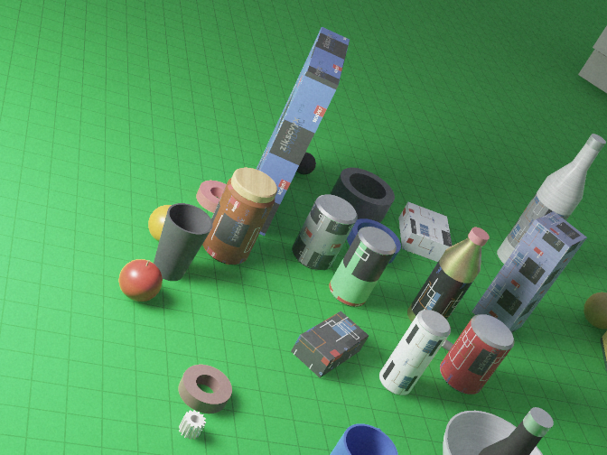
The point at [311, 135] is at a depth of 1.4 m.
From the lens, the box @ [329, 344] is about 1.3 m away.
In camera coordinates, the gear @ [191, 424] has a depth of 1.1 m.
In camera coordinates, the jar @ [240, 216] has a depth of 1.4 m.
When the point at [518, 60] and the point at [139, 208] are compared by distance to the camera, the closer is the point at [139, 208].
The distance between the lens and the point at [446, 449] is 1.2 m.
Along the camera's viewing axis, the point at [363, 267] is 1.4 m out.
